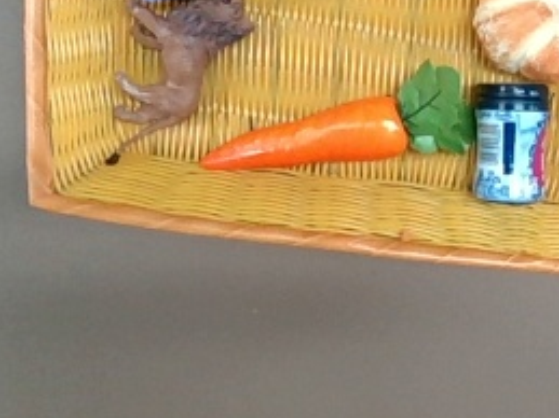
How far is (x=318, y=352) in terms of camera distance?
612 millimetres

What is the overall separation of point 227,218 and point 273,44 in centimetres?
12.6

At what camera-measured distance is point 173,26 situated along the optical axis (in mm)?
556

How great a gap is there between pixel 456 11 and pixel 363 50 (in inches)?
2.71

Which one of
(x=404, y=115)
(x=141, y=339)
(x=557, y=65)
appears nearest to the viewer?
(x=557, y=65)

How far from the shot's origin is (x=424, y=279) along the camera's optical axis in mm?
593

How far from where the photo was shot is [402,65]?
1.862 ft

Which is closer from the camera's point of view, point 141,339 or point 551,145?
point 551,145

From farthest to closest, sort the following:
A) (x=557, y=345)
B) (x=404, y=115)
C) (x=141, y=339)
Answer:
(x=141, y=339), (x=557, y=345), (x=404, y=115)

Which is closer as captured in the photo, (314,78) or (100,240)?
(314,78)

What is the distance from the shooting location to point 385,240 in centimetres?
53.7

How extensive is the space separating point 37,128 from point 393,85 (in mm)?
228

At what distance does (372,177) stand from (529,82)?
12.6 cm

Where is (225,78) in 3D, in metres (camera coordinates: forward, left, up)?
(0.588, 0.035, 0.090)

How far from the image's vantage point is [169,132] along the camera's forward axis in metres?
0.597

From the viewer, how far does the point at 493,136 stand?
0.526 m

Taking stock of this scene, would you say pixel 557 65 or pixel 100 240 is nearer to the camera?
pixel 557 65

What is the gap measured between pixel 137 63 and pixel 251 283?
17.1 centimetres

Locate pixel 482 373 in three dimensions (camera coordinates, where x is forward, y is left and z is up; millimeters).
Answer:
(598, -148, -121)

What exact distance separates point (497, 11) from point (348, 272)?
21.1 cm

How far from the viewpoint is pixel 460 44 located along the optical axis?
1.834 feet

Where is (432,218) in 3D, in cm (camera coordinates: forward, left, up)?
(55.1, -10.3, -0.6)

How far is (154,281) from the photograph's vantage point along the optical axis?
0.620 metres
